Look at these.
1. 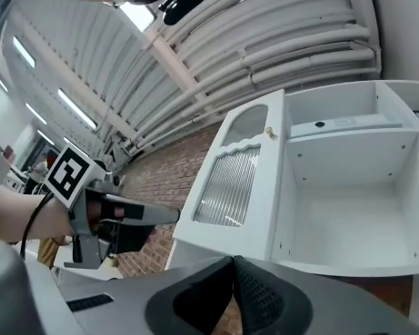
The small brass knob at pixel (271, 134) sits 0.37 m from the camera.
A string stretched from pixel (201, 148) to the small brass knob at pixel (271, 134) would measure 1.17 m.
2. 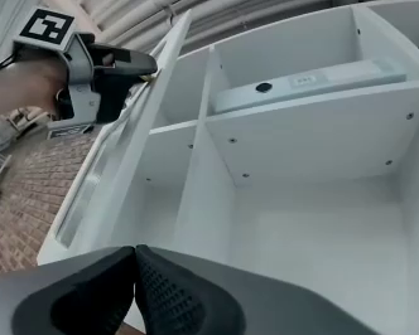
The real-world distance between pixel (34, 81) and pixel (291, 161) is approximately 0.47 m.
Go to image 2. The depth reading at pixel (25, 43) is 0.11 m.
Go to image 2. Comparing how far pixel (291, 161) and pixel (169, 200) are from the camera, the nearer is pixel (291, 161).
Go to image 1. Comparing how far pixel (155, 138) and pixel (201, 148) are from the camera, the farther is pixel (155, 138).
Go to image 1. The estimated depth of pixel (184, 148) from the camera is 1.81 m.
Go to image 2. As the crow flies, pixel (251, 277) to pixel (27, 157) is 2.77 m.
